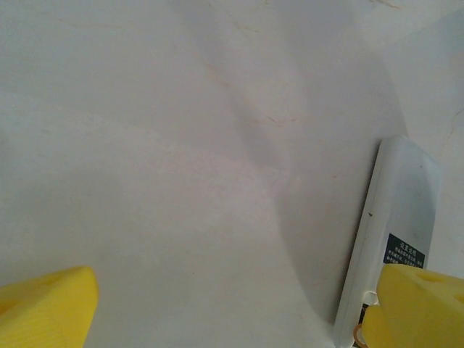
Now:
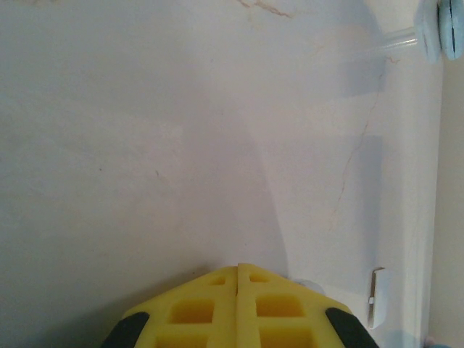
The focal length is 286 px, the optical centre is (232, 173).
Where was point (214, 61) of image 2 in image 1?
[354, 24]
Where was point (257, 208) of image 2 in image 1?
[378, 106]
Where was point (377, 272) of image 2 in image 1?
out of view
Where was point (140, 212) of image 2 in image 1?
[322, 76]
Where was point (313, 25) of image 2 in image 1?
[417, 14]
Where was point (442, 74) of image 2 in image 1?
out of view
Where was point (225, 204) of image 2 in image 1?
[359, 93]
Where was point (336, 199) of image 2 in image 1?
[444, 136]
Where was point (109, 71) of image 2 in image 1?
[314, 19]
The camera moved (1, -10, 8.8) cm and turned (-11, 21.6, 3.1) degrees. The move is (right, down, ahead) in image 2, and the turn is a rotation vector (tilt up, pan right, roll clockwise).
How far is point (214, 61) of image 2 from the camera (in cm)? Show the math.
In image 1: (354, 24)
Lens distortion: small
With the camera's turn undone = (354, 24) rotated by (11, -21.6, -3.1) degrees = (237, -42)
Shift in y = -42 - 61 = -103 px
Pixels from centre = -42 - 173 = -215 px
Depth = (focal length * move down - pixels from centre * move ahead) / shift = (286 * (-10) - (-215) * 8.8) / (-103) = (-2860 - (-1892)) / (-103) = -968 / (-103) = 9.4 cm
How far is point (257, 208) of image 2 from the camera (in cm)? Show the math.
In image 1: (378, 106)
Lens distortion: small
With the camera's turn undone = (378, 106) rotated by (11, -21.6, -3.1) degrees = (259, 50)
Shift in y = 50 - 208 = -158 px
Pixels from centre = 50 - 173 = -123 px
Depth = (focal length * move down - pixels from centre * move ahead) / shift = (286 * (-10) - (-123) * 8.8) / (-158) = (-2860 - (-1082.4)) / (-158) = -1777.6 / (-158) = 11.3 cm
